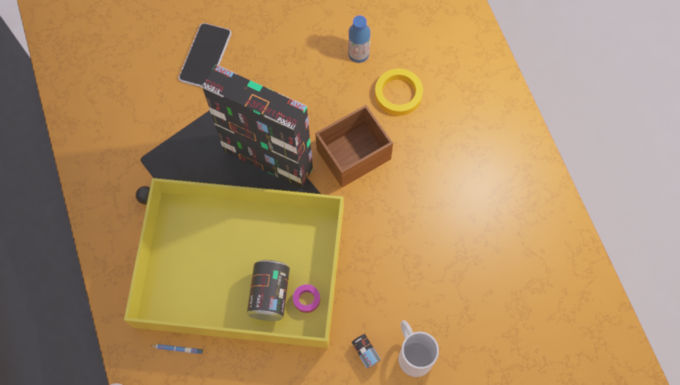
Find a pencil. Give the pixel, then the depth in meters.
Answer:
(178, 348), 1.667 meters

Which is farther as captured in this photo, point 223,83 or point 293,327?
point 293,327

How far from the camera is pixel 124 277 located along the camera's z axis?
1.73 metres

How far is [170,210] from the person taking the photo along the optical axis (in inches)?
69.95

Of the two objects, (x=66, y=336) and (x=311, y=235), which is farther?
(x=66, y=336)

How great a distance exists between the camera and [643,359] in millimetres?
1662

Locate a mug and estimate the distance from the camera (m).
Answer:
[417,351], 1.667 m

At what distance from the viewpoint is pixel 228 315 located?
5.564ft

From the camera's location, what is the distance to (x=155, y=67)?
6.241 feet

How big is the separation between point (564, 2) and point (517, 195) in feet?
4.00

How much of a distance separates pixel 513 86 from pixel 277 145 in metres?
0.59

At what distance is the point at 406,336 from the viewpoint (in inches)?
65.02

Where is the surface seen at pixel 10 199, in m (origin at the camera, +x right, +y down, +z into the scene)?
(-0.752, 0.016, 1.894)

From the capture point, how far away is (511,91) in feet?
6.15

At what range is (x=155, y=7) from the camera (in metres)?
1.96

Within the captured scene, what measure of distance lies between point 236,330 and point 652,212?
57.58 inches

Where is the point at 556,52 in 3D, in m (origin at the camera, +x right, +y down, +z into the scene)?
(0.705, -0.455, 2.697)

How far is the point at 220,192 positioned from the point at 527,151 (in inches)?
26.47

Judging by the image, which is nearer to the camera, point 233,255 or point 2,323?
point 2,323
